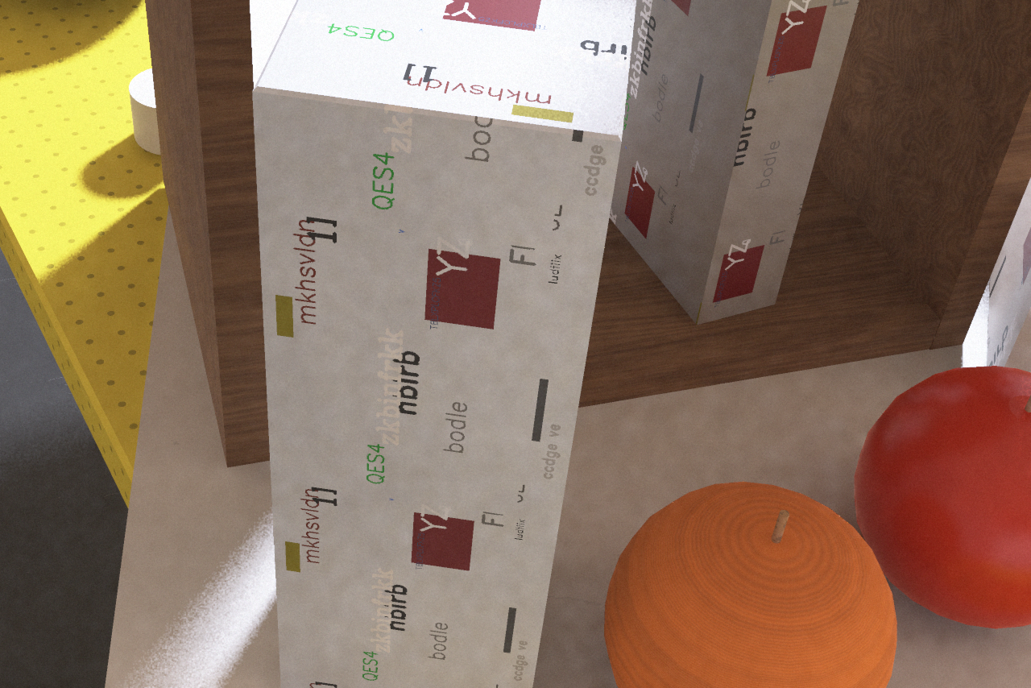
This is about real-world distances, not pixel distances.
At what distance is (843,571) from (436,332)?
131mm

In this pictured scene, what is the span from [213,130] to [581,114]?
14.0cm

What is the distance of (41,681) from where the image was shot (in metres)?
1.129

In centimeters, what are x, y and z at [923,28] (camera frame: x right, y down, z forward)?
(14.8, -11.4, 50.4)

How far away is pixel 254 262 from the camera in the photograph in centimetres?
40.3

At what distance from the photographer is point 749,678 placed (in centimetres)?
34.3

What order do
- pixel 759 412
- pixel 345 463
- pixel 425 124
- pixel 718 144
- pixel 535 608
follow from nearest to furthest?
pixel 425 124, pixel 345 463, pixel 535 608, pixel 718 144, pixel 759 412

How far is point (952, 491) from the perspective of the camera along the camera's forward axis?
1.285 ft

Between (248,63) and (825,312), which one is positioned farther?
(825,312)

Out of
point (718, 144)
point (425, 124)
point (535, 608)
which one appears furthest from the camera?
point (718, 144)

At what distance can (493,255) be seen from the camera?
11.08 inches

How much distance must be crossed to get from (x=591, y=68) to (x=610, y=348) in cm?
22.4

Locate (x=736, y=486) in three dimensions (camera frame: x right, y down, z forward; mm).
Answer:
(60, 39, 378)

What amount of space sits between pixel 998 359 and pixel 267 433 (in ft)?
0.860

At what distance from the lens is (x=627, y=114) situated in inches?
20.32

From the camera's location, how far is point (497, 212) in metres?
0.274

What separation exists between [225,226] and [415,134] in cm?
14.2

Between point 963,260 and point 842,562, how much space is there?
185mm

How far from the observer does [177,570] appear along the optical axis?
423 millimetres

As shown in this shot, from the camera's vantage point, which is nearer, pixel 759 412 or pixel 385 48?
pixel 385 48

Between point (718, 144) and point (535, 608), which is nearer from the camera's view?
point (535, 608)

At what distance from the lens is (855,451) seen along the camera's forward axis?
1.594ft

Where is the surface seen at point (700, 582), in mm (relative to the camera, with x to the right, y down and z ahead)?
(47, 60, 352)
